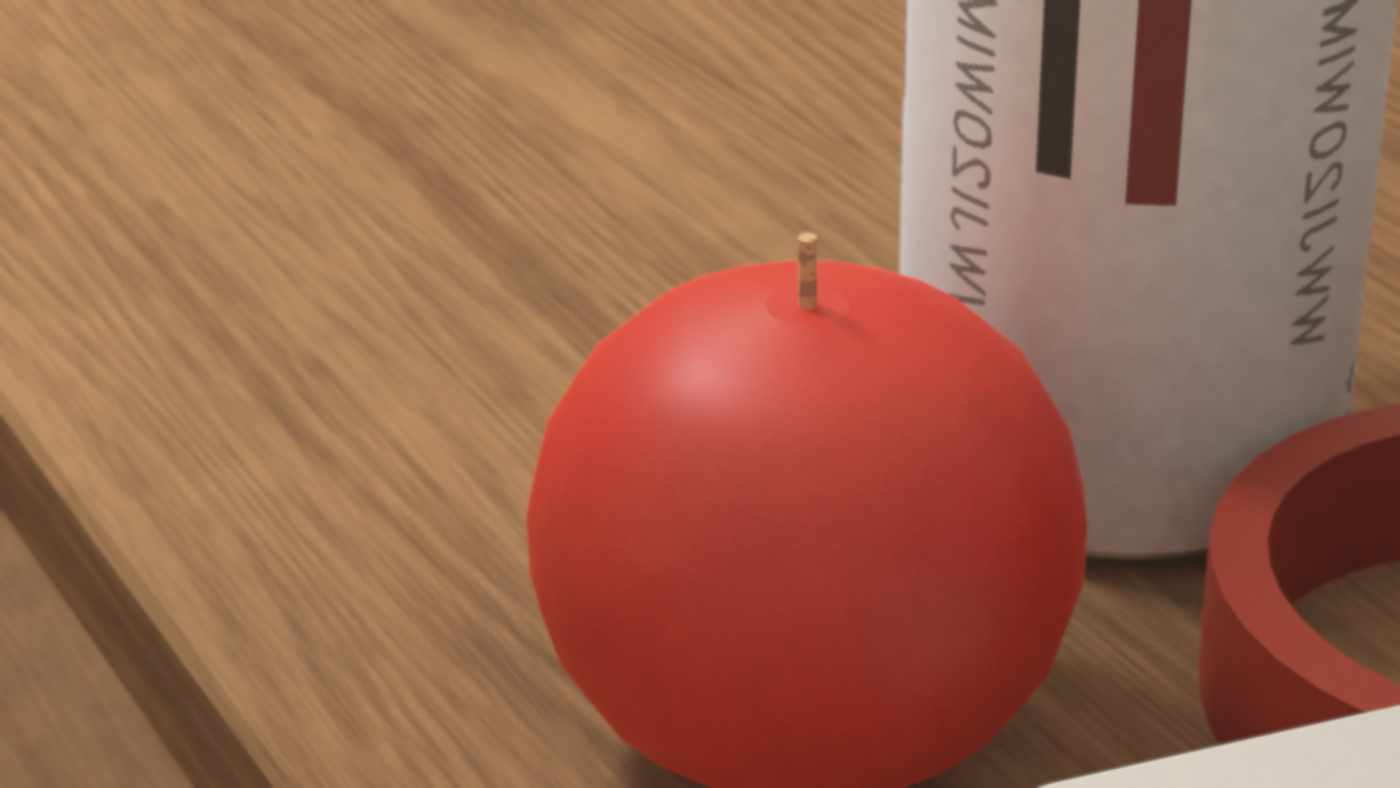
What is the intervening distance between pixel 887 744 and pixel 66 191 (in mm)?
262

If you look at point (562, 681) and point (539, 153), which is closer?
point (562, 681)

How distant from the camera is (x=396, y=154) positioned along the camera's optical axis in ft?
1.976

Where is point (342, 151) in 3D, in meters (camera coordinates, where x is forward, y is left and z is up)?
(0.604, 0.072, 0.049)

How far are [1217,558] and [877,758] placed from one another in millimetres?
68

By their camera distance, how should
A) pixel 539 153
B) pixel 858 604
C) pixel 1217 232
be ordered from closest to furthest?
1. pixel 858 604
2. pixel 1217 232
3. pixel 539 153

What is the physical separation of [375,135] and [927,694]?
0.846 ft

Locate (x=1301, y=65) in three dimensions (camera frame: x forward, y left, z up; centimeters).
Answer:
(42.9, -8.6, 4.7)

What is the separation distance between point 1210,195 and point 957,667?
0.089m

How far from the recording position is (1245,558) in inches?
16.99

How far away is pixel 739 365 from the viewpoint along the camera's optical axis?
0.390m

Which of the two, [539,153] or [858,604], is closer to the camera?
[858,604]

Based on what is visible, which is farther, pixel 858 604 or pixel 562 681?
pixel 562 681

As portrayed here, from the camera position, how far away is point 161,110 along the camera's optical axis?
62.2 cm

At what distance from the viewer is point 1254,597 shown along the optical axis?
42.3 centimetres

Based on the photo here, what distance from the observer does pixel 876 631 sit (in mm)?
382

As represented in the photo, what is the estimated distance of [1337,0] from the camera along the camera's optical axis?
427 millimetres

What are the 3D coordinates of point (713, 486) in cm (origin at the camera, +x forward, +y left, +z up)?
(38.3, -0.2, -1.2)

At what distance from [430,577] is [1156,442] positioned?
11.5 centimetres

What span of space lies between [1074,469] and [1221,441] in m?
0.060

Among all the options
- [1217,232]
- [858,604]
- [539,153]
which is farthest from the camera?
[539,153]

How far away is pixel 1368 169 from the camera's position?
454mm

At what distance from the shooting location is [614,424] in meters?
0.395
